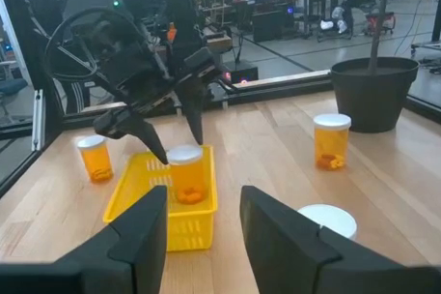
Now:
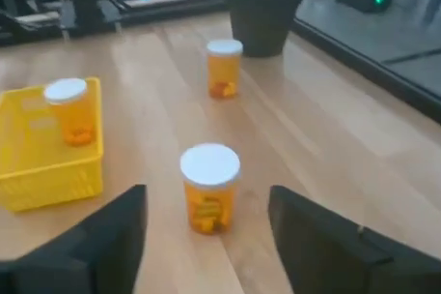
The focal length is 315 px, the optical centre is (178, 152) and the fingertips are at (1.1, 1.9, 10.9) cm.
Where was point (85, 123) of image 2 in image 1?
[197, 184]
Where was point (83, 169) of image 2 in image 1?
[198, 221]
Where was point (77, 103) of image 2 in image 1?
[193, 165]
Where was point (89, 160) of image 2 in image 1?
[204, 211]
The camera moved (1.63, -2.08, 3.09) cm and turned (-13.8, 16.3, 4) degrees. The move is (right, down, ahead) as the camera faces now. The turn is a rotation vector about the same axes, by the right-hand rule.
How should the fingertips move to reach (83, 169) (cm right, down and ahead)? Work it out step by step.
Same point in image 1: (198, 221)
Lens distortion: small
With the camera's turn undone = (198, 221) rotated by (13.8, -16.3, -4) degrees = (110, 146)
Disparity in x = 110 - 83 = 27 px
Pixels from centre = 110 - 178 = -68 px
Depth = (focal length * move right - pixels from centre * move ahead) / disparity = (315 * 1.63 - (-68) * 3.09) / 27 = (513.45 - (-210.12)) / 27 = 723.57 / 27 = 26.8 cm
Right of the camera = (x - centre x) * depth / focal length = (83 - 178) * 26.8 / 315 = -8.1 cm
Down from the camera = (y - centre y) * depth / focal length = (169 - 152) * 26.8 / 315 = 1.4 cm
Offset = (right, down, depth) - fingertips = (-8.1, 1.4, 26.8) - (1.1, 1.9, 10.9) = (-9.2, -0.5, 15.9) cm
Between the fingers? no
